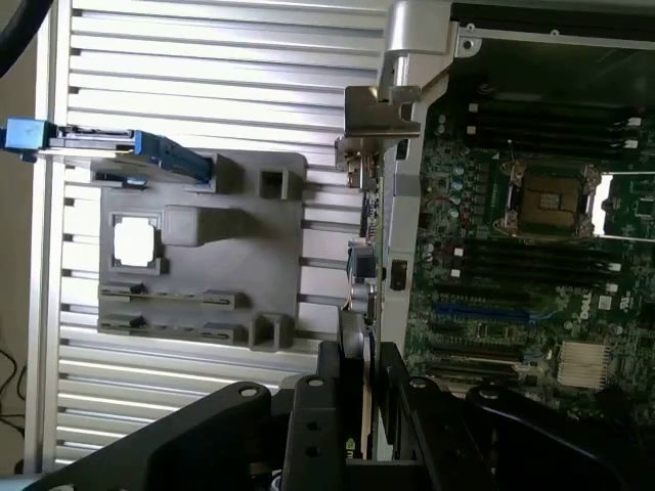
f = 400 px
(1) Estimate the camera's range to the point at (x=18, y=447).
Solution: 1.418 m
(2) please estimate depth for the point at (x=640, y=339)
Solution: 0.394 m
(3) Can you tell how far the point at (x=577, y=333) is from the camera?
Solution: 0.398 m
(4) how about the point at (x=181, y=338), is it farther than 0.2 m from the camera
(yes/no)
Solution: yes
